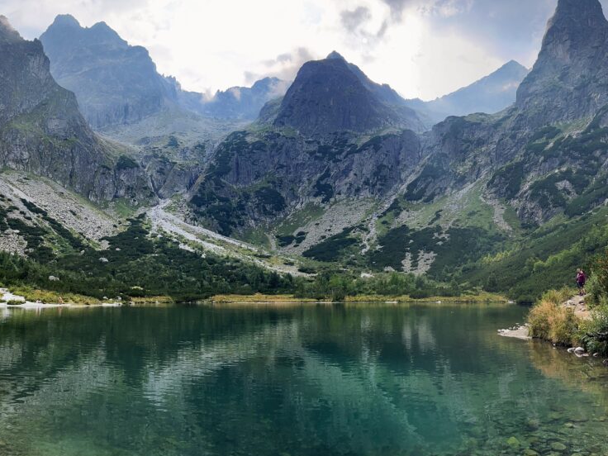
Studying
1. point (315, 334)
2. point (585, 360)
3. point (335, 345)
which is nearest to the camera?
point (585, 360)

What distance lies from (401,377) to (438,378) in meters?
2.95

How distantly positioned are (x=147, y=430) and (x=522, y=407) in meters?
21.6

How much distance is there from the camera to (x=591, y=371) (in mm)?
37125

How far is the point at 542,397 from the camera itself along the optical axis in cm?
2944

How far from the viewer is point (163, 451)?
19.8 metres

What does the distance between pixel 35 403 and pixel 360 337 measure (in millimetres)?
48539

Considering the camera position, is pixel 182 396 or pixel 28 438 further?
pixel 182 396

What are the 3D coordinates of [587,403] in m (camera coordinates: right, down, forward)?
(16.47, 10.28, 27.13)

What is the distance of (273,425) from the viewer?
2426 cm

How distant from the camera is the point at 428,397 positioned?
31.0m

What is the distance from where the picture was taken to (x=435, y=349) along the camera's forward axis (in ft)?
180

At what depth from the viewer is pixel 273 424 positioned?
24560 millimetres

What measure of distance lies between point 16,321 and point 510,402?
72.6 metres

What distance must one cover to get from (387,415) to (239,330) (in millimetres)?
51938

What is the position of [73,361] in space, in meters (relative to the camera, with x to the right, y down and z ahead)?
(-21.48, 12.44, 40.17)

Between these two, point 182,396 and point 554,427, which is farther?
point 182,396

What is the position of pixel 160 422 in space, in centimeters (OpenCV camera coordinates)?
(-787, 1066, 2398)

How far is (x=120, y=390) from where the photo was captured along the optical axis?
30728 millimetres

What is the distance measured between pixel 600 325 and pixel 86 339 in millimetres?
56030

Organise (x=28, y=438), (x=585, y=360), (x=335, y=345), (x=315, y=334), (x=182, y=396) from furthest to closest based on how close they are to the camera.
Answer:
(x=315, y=334)
(x=335, y=345)
(x=585, y=360)
(x=182, y=396)
(x=28, y=438)

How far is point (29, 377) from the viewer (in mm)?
32623

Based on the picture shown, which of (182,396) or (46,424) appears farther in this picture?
(182,396)
